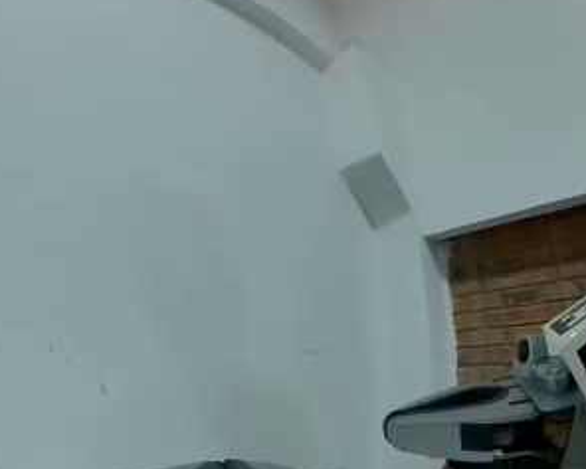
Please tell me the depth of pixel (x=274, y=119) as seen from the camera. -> About 91 cm
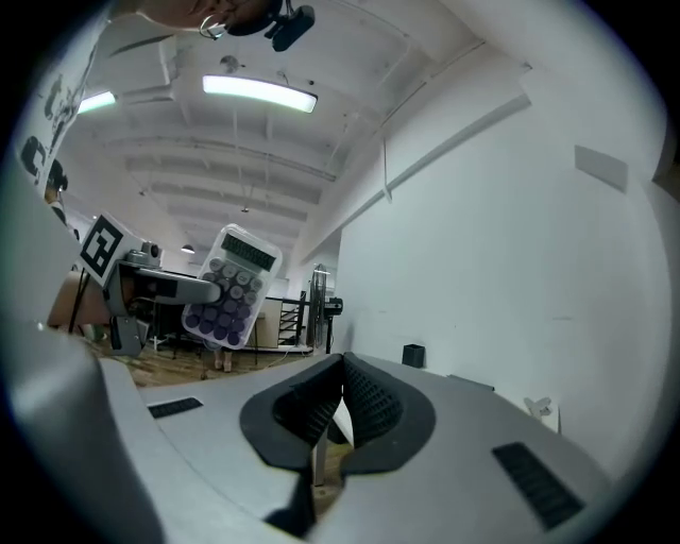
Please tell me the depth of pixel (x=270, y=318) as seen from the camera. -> About 287 cm
